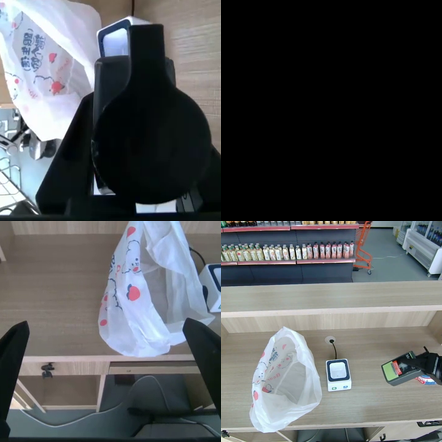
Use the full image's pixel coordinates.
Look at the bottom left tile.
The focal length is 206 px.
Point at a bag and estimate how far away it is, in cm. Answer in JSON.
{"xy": [136, 301], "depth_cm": 36.8}
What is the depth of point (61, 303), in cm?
53.3
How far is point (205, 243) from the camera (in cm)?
69.1
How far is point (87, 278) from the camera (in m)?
0.586
